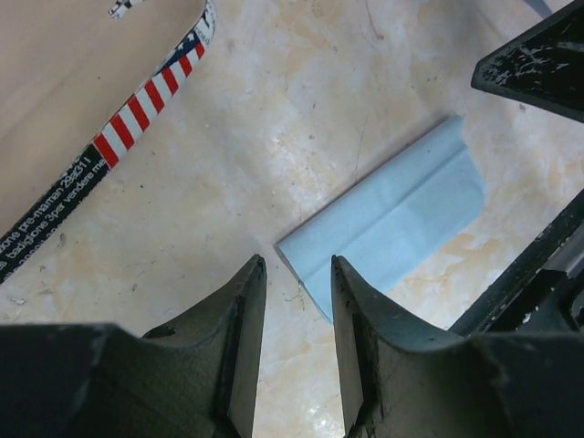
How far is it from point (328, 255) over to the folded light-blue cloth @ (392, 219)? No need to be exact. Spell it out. Five centimetres
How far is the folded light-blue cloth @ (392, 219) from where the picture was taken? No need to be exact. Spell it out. Twenty-one centimetres
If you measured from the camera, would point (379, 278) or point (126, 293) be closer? Point (126, 293)
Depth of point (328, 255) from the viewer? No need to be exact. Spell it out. Twenty centimetres
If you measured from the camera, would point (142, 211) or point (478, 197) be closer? Point (142, 211)
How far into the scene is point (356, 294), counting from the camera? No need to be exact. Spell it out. Ten centimetres
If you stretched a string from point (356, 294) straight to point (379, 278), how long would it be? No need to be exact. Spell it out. Twelve centimetres
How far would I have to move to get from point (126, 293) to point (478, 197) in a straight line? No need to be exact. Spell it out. Twenty-two centimetres
